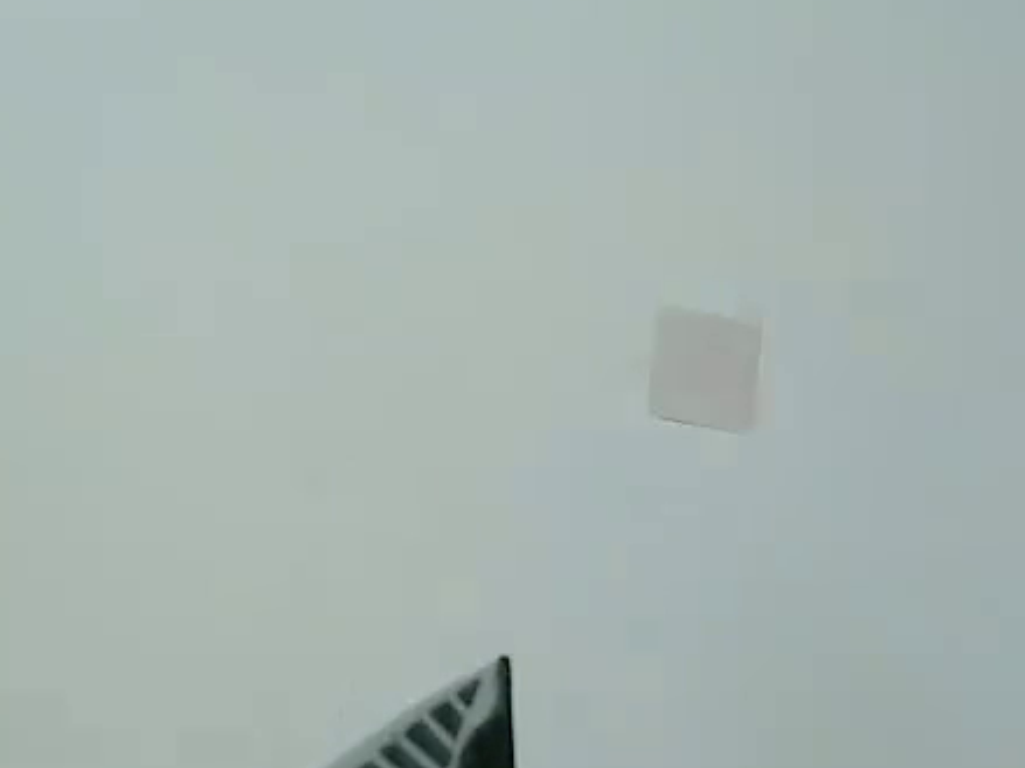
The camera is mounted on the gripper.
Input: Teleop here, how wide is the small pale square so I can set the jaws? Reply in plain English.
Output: The breadth of the small pale square is about 5.8 centimetres.
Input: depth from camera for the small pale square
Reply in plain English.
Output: From the lens, the small pale square is about 53.0 centimetres away.
